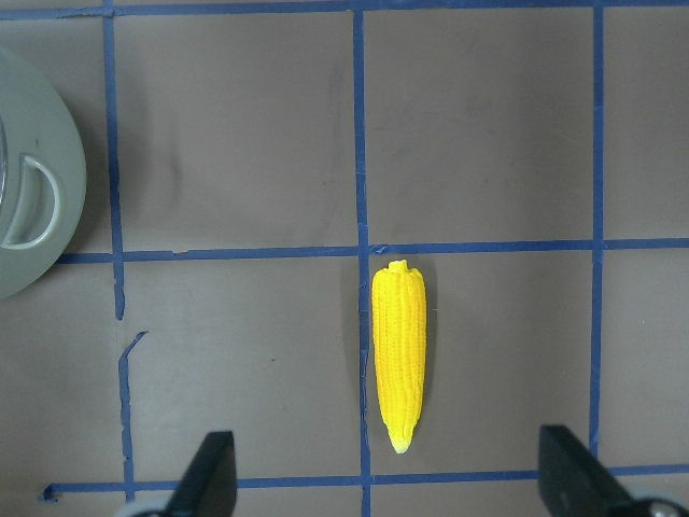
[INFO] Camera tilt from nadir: 4 deg
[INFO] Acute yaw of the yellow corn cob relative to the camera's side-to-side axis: 89 deg
